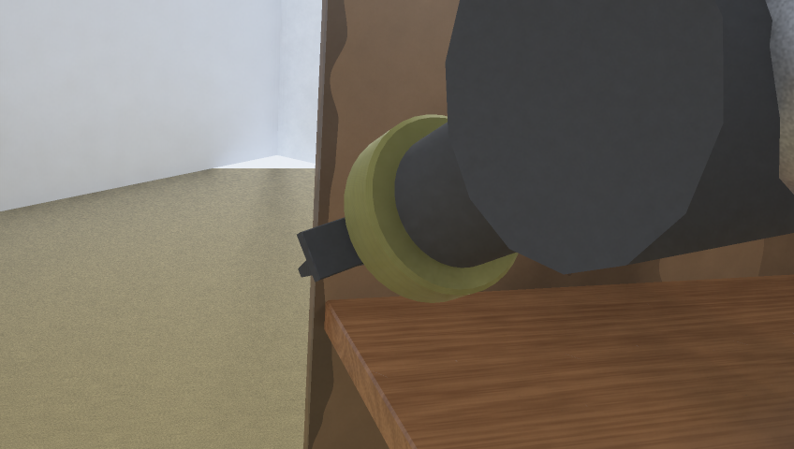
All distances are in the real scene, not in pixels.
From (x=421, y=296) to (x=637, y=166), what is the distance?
17.2 cm

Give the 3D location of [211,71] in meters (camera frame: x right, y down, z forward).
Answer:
(-0.998, -0.822, 4.369)

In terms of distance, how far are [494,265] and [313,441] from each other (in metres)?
0.460

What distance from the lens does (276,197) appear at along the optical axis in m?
4.040

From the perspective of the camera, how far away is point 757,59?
0.595ft

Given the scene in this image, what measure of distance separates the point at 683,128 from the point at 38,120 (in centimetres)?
379.2

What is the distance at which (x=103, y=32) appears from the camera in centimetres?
375.5

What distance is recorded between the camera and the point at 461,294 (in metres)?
0.351

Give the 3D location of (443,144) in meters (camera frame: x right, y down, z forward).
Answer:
(0.018, -0.031, 0.312)

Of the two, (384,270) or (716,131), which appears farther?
(384,270)

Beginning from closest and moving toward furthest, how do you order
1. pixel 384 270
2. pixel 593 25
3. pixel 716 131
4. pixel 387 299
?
pixel 716 131
pixel 593 25
pixel 384 270
pixel 387 299

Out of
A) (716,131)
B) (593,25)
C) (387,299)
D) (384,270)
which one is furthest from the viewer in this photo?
(387,299)

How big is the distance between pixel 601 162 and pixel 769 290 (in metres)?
0.712

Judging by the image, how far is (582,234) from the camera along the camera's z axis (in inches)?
8.42

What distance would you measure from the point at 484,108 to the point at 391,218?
0.108 m

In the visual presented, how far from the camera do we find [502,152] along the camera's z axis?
0.237 meters

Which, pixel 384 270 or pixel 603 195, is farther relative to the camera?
pixel 384 270

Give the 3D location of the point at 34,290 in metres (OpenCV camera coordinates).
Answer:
(-1.213, 0.221, 2.721)

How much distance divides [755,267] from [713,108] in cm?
76.1

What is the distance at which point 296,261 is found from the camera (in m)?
3.174

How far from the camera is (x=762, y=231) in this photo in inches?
8.94

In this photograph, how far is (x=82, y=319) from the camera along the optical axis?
2.531 metres
